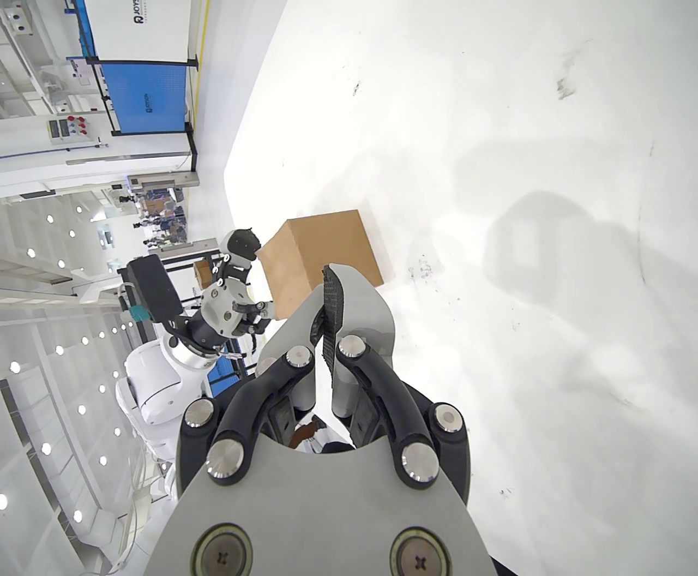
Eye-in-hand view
how far away is pixel (x=100, y=89) from the camera in this shot
(A) 2.81 m
(B) 1.41 m
=> (A)
what depth is the carton at (x=321, y=256) at
(A) 0.23 m
(B) 0.11 m
(C) 0.16 m
(D) 0.34 m
=> (A)
How far does the camera sit from pixel (x=322, y=245)?
(A) 0.23 m
(B) 0.12 m
(C) 0.46 m
=> (A)
is the camera less than 0.14 m away from pixel (x=483, y=318)
(A) No
(B) Yes
=> (A)
Estimate the camera's range to pixel (x=67, y=463).
(A) 2.04 m
(B) 3.46 m
=> (B)
Going by depth from the camera, is pixel (x=128, y=21) the nearer one relative to pixel (x=179, y=126)?
(A) No
(B) Yes
=> (B)
